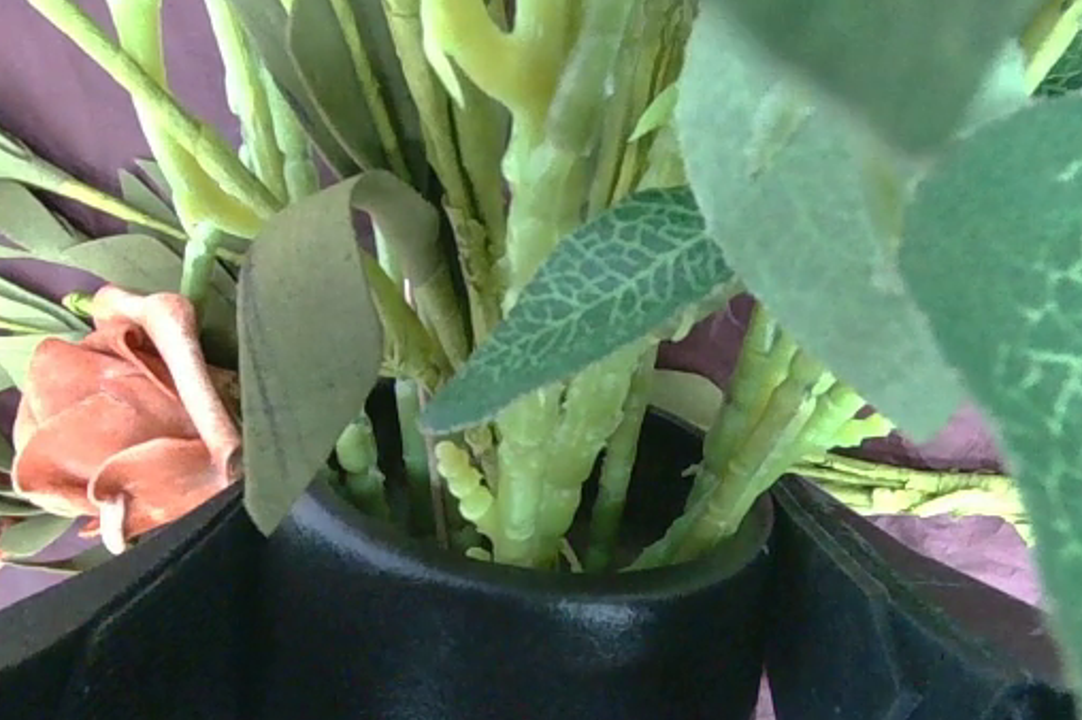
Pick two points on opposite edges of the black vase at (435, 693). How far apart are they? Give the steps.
Real size ≈ 6.4 cm
Opposite edges: (242, 688), (755, 703)
Size in pixels = √((755 − 242)² + (703 − 688)²) = 513 px
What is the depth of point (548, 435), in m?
0.113
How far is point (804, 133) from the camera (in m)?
0.069
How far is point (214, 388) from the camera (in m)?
0.154
